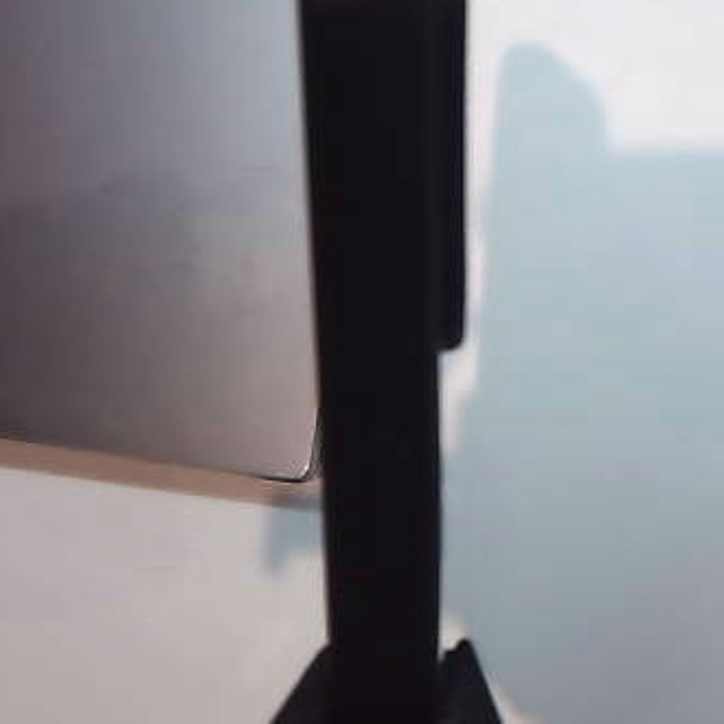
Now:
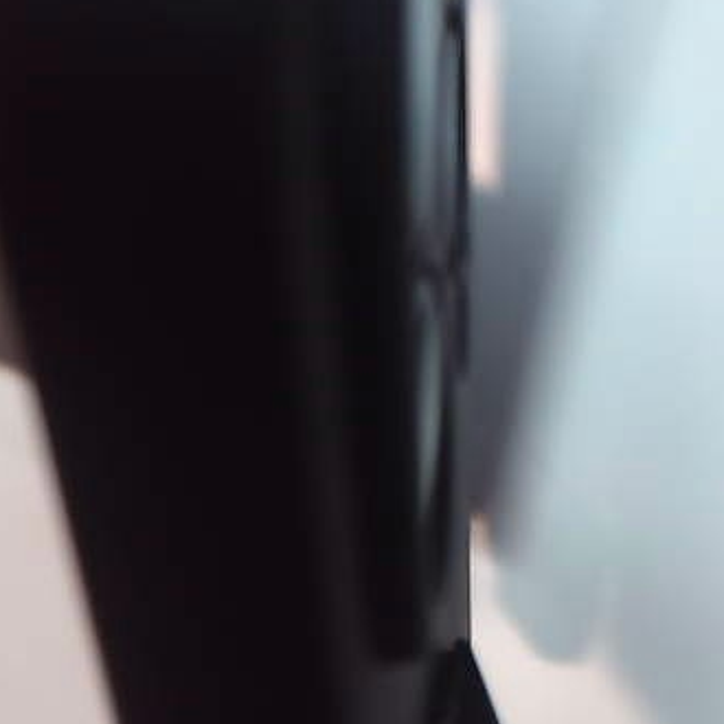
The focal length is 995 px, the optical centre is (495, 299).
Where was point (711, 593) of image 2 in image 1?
[510, 531]
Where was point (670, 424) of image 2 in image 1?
[455, 403]
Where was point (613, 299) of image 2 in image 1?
hidden
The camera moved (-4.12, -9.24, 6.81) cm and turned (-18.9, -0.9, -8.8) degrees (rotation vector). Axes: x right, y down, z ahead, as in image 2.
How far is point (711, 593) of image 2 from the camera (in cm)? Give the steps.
Same point in image 1: (510, 531)
Lens distortion: small
Without the rotation = (510, 531) rotated by (18.9, 0.9, 8.8) degrees = (515, 200)
Disparity in y = 200 - 593 = -393 px
Pixels from centre = 200 - 299 = -99 px
Depth = (focal length * move down - pixels from centre * move ahead) / disparity = (995 * (-9.24) - (-99) * 6.81) / (-393) = (-9193.8 - (-674.19)) / (-393) = -8519.61 / (-393) = 21.7 cm
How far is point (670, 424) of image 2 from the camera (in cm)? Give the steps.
Same point in image 1: (455, 403)
Lens distortion: small
Without the rotation = (455, 403) rotated by (18.9, 0.9, 8.8) degrees = (480, 65)
Disparity in y = 65 - 424 = -359 px
Pixels from centre = 65 - 299 = -234 px
Depth = (focal length * move down - pixels from centre * move ahead) / disparity = (995 * (-9.24) - (-234) * 6.81) / (-359) = (-9193.8 - (-1593.54)) / (-359) = -7600.26 / (-359) = 21.2 cm
